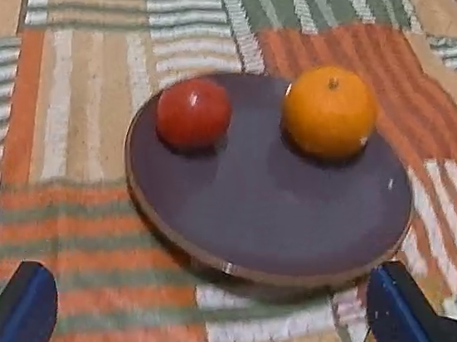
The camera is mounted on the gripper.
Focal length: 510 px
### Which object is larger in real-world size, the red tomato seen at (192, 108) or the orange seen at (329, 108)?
orange

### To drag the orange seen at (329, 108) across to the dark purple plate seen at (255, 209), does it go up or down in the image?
down

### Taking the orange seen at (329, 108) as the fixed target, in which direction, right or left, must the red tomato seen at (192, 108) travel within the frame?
right

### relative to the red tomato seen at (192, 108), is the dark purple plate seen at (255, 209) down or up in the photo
down

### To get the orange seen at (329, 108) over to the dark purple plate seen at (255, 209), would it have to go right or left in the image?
left

